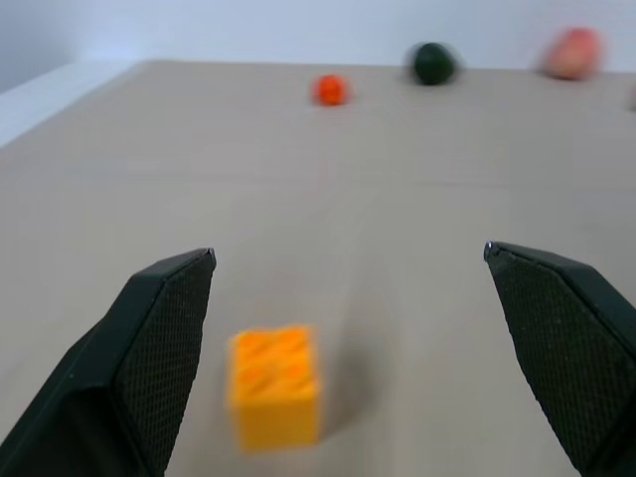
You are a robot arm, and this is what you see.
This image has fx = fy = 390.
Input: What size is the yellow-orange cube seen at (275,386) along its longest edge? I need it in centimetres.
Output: 5 centimetres.
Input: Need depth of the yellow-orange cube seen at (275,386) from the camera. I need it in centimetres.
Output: 14 centimetres.
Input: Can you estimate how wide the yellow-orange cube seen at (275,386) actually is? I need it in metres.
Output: 0.03 metres.
